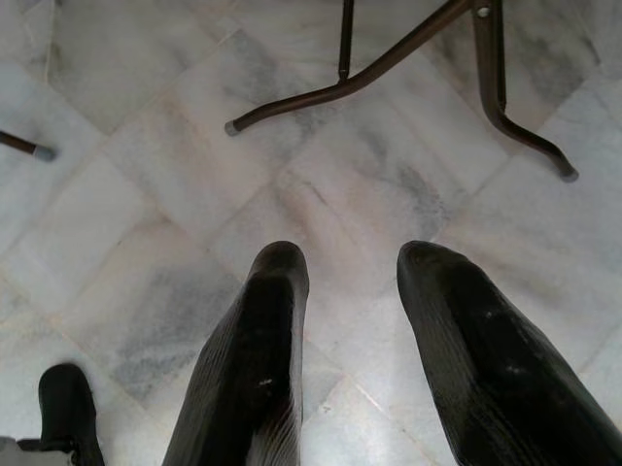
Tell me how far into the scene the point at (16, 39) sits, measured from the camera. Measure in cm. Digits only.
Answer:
78.7
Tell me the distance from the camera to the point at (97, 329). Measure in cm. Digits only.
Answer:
63.4
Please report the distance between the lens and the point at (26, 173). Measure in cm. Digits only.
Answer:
69.3
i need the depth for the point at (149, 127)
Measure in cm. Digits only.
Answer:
72.2
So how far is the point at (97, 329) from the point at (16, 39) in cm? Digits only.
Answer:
61.7
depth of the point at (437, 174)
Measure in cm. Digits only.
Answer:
71.0
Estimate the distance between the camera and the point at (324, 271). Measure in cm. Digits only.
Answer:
66.2
